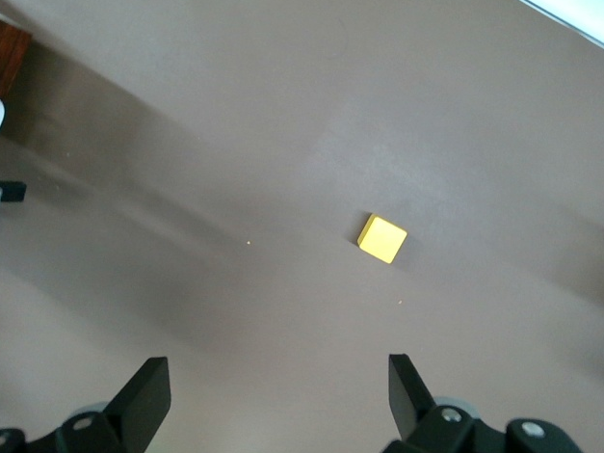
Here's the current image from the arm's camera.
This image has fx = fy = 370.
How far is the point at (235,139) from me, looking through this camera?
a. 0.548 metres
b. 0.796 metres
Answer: a.
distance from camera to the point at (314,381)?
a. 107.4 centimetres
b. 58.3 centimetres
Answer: b.
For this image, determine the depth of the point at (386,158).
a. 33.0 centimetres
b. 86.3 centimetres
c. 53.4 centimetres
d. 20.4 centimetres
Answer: c.
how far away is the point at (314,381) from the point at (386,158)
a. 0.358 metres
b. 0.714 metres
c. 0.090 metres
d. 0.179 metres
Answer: a.
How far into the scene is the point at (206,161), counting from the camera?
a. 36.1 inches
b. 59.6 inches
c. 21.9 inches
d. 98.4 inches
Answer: c.
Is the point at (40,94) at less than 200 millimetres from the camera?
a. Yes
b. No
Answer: b.
